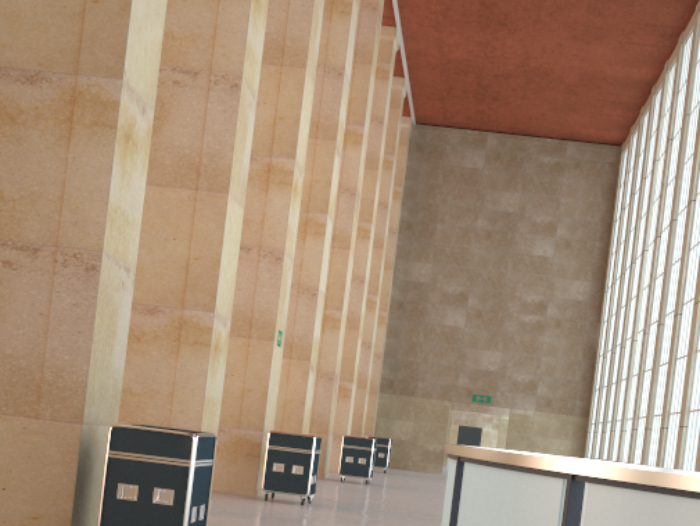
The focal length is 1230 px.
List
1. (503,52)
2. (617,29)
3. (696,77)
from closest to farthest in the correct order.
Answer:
(696,77) → (617,29) → (503,52)

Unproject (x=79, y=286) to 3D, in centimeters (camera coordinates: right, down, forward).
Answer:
(-322, 30, 1495)

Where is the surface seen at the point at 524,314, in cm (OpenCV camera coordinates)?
(876, 255, 6155)

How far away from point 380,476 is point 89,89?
114 feet

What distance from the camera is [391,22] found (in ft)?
160

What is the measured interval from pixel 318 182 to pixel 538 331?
94.2 feet

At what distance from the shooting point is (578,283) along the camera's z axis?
6153 cm

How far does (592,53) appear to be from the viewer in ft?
161

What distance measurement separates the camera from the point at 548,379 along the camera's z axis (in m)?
61.0

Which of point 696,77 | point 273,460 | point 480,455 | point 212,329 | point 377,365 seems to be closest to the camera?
point 480,455

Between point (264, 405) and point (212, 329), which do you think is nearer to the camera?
point (212, 329)

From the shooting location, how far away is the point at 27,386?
1486cm

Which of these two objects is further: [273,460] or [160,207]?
[273,460]

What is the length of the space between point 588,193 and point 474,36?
620 inches

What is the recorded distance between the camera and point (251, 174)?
1126 inches

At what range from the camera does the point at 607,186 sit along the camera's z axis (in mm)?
62090

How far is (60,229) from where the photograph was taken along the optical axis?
15066mm

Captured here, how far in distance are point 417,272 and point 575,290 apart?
7981mm

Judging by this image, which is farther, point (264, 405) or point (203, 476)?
point (264, 405)

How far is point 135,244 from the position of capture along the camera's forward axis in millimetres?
16310

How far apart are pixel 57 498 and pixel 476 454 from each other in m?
7.16

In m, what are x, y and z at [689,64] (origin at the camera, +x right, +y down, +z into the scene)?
(11.49, -6.63, 42.38)

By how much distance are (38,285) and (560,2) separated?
32514 millimetres
